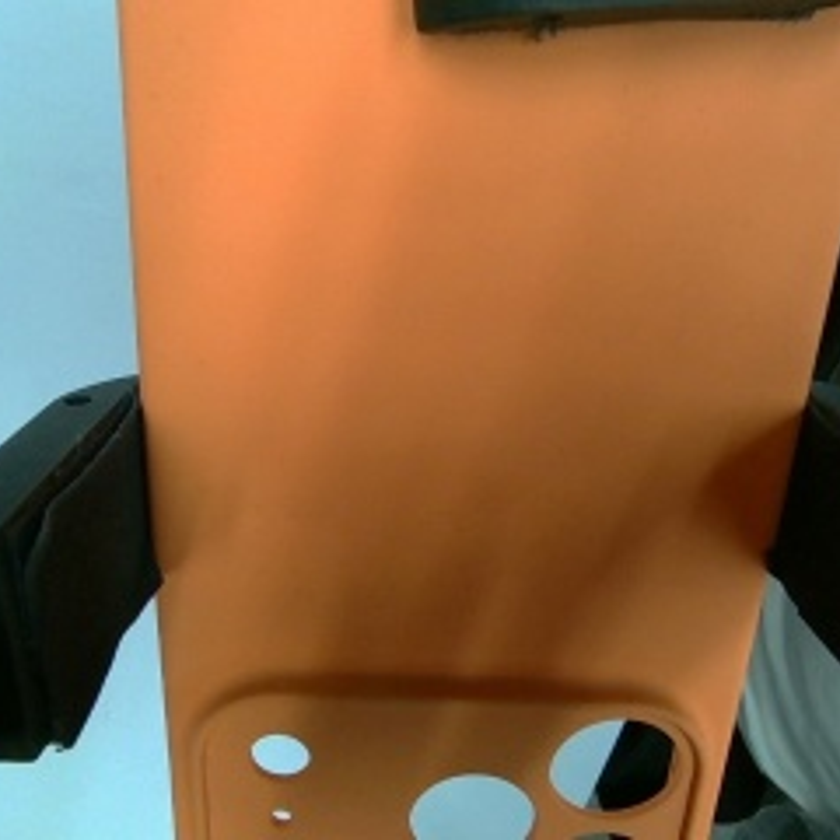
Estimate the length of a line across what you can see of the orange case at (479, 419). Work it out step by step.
Actual size ≈ 6.9 cm
Edges: (148, 419), (796, 419)
Size in the image = 796 − 148 = 648 px
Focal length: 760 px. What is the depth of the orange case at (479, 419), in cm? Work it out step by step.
Depth = focal length × actual size ÷ size in the image = 760 × 6.9 ÷ 648 = 8.1 cm
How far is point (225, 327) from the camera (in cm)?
7.8
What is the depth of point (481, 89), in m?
0.070
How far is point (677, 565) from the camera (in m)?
0.086
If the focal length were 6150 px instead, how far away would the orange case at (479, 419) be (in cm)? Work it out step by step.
Depth = focal length × actual size ÷ size in the image = 6150 × 6.9 ÷ 648 = 65.5 cm
